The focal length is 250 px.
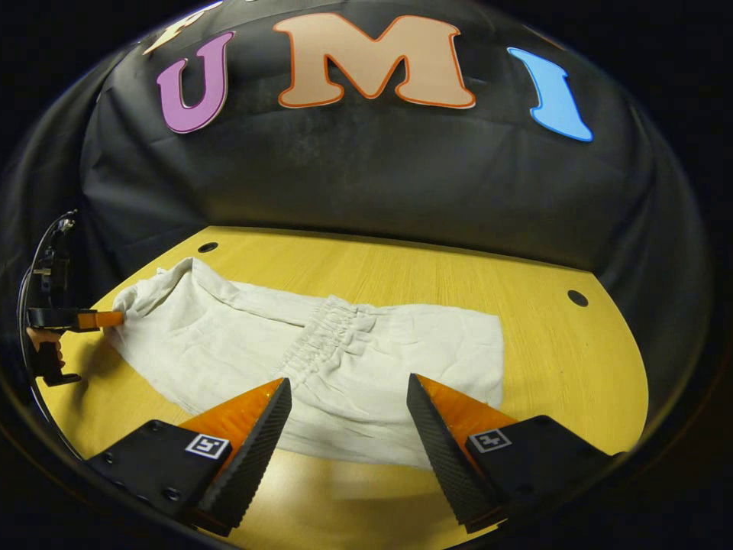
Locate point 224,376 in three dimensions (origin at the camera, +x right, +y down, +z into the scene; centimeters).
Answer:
(-15.5, 12.8, 21.6)

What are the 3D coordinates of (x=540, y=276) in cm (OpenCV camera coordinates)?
(38.0, 0.2, 43.4)

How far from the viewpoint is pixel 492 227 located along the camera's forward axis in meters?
0.466

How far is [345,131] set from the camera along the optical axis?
396 mm

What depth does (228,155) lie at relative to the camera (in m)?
0.454

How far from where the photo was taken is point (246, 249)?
1.718 ft

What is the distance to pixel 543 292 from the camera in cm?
38.9

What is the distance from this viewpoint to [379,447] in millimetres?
165

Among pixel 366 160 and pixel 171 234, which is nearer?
pixel 366 160

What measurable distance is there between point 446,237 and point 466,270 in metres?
0.101

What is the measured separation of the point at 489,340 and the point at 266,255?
0.459m

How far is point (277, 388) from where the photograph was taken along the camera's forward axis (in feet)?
0.396

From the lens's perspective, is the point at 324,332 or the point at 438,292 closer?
the point at 324,332

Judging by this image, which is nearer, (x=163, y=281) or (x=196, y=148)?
(x=163, y=281)

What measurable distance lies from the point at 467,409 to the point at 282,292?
34.4cm

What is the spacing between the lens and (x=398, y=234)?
0.535 meters

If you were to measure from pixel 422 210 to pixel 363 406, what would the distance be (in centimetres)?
42.4
